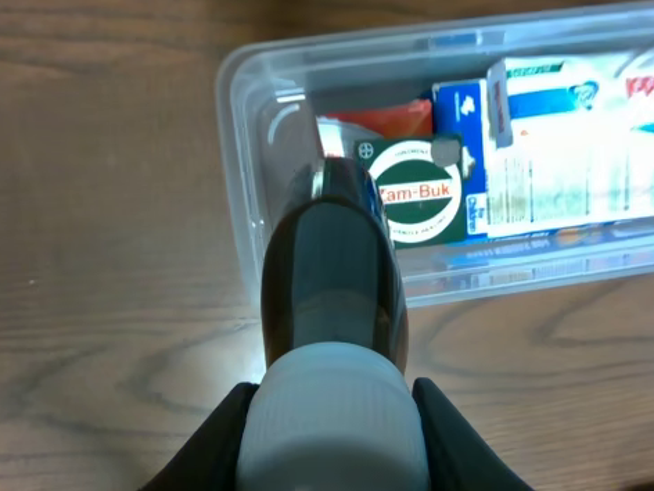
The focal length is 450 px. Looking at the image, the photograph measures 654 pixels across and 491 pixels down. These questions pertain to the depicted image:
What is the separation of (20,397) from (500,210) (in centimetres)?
35.6

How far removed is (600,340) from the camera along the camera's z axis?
349 mm

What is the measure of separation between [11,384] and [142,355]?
93 millimetres

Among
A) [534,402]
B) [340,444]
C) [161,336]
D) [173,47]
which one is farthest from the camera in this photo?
[534,402]

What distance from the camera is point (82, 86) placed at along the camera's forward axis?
28.4 cm

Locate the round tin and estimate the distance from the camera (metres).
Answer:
(412, 193), 0.248 metres

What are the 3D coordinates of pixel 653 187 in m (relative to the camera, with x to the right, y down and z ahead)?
(0.212, -0.037, 0.293)

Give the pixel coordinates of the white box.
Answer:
[593,147]

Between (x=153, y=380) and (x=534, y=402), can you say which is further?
(x=534, y=402)

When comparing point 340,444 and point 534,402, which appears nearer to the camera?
point 340,444

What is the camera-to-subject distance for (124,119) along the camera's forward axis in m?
0.289

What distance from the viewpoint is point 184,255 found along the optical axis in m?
0.308

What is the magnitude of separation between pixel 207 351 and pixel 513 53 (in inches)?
10.71

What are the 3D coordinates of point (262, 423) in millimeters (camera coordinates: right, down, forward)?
(-10, 27, 69)

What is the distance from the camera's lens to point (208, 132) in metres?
0.296

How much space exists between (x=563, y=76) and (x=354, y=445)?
0.258 metres

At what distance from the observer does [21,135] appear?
285 millimetres

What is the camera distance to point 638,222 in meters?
0.308

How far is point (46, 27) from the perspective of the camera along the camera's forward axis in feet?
0.904
